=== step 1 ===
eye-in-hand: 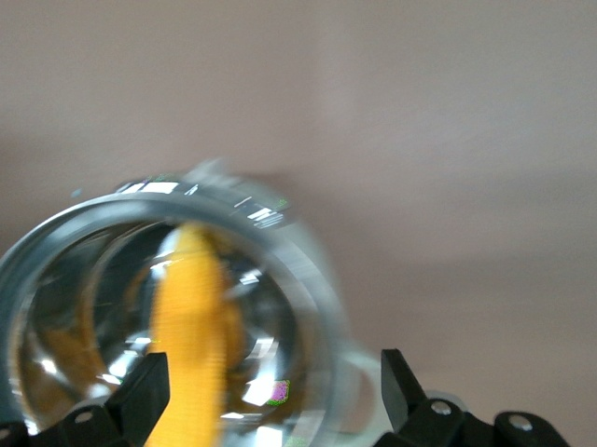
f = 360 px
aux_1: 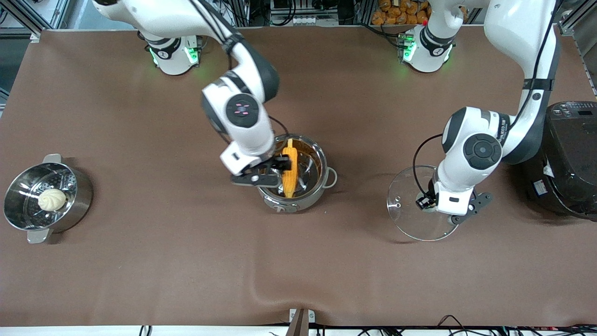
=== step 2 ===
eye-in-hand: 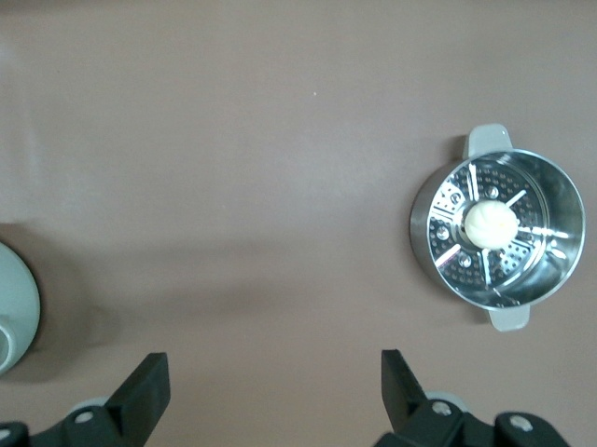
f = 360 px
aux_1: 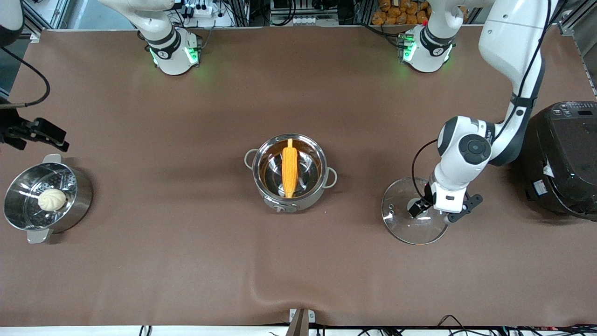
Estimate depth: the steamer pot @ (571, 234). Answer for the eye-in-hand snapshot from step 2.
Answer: I'd say 55 cm.
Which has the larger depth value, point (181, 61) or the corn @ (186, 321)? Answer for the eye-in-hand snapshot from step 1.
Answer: Point (181, 61), I'd say.
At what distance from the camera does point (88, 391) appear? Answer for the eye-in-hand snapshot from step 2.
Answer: 60 cm, roughly.
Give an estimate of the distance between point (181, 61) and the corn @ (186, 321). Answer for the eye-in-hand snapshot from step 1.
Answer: My estimate is 23 cm.
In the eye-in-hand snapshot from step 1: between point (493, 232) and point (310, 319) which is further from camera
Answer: Point (493, 232) sits farther back.
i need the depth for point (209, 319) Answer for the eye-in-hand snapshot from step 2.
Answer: It's 60 cm away.
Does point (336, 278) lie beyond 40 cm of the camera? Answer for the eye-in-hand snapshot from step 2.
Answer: yes
